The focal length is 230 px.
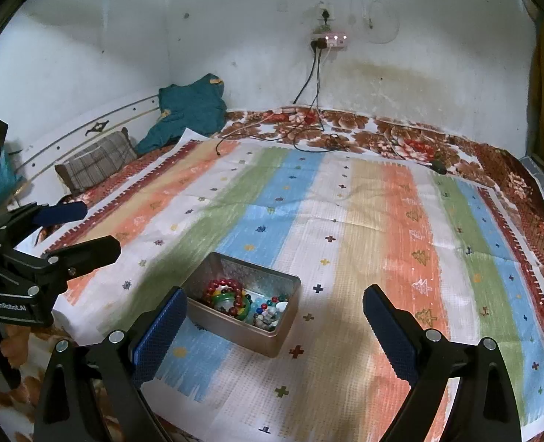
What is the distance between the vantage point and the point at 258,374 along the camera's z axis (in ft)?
0.749

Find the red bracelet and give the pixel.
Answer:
(224,295)

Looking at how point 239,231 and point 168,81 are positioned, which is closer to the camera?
point 239,231

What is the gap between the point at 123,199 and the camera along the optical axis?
60.5cm

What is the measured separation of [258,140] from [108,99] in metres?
0.844

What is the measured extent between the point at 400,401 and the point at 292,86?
1214 mm

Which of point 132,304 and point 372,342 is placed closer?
point 372,342

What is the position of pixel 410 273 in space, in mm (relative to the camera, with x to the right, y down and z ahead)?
(248, 92, 346)

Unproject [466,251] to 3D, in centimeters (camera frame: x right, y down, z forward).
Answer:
(43.0, 6.4, 36.2)

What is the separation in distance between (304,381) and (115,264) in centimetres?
41.7

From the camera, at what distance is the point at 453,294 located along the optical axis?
0.291 meters

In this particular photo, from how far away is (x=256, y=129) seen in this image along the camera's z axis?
38.55 inches

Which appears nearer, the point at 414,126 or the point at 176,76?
the point at 414,126

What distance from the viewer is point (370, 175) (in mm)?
629

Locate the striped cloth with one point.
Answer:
(353,227)

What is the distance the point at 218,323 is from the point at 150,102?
131.0 centimetres

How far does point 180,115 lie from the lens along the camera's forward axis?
95.7 cm

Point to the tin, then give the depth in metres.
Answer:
[257,332], 0.224 metres

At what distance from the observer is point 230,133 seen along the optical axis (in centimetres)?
97.3

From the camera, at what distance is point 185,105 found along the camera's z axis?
1030 millimetres
